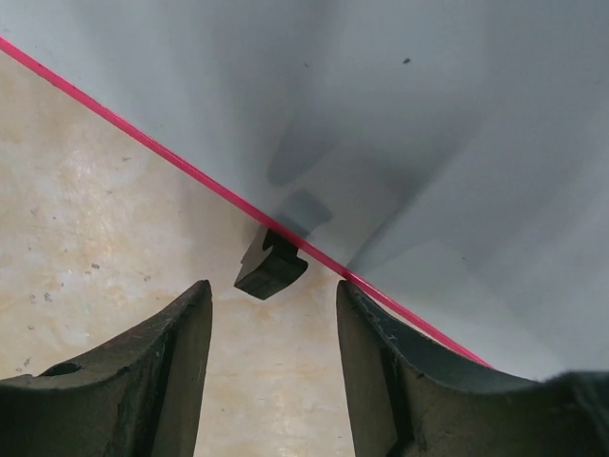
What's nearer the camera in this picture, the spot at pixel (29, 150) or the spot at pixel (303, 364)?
spot at pixel (29, 150)
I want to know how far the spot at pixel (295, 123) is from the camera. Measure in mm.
152
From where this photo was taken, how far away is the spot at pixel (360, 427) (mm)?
101
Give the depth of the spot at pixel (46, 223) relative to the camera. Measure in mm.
163
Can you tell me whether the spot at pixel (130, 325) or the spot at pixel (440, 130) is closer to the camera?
spot at pixel (440, 130)
